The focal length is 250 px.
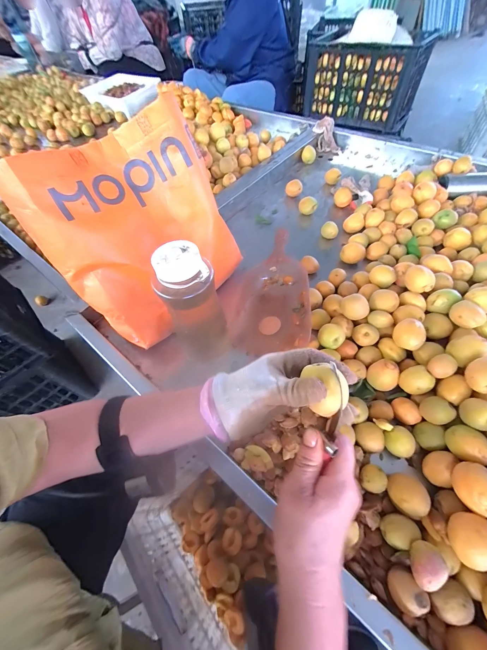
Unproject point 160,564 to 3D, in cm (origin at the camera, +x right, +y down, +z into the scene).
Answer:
(-16.6, 47.5, 50.6)

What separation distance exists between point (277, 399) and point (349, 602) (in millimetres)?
256

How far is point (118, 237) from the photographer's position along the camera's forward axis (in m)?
0.405

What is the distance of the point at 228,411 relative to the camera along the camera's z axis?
250mm

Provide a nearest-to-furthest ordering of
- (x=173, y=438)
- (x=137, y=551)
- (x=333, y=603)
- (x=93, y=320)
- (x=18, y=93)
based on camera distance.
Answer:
(x=333, y=603) → (x=173, y=438) → (x=137, y=551) → (x=93, y=320) → (x=18, y=93)

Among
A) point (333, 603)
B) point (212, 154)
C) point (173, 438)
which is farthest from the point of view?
point (212, 154)

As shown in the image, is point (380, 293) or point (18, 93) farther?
point (18, 93)

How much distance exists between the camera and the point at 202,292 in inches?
14.68

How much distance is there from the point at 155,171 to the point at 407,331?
49.6 cm

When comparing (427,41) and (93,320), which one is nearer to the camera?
(93,320)

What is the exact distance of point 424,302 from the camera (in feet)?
1.526

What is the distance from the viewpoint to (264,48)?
1.175 metres

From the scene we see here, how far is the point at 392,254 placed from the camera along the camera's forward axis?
0.593m

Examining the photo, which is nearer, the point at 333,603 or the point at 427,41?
the point at 333,603

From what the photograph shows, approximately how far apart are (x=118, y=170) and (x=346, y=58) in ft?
4.343

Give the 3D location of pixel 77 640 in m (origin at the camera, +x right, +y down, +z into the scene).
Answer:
(-0.130, 0.247, 0.200)

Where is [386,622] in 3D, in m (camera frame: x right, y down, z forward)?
(0.151, 0.314, 0.269)

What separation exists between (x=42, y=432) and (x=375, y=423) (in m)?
0.431

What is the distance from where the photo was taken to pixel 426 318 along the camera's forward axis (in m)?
0.456

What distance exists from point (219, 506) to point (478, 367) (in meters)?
0.673

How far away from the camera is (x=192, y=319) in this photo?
1.680 feet

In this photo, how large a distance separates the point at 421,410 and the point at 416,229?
0.444m

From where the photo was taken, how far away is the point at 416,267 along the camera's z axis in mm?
471
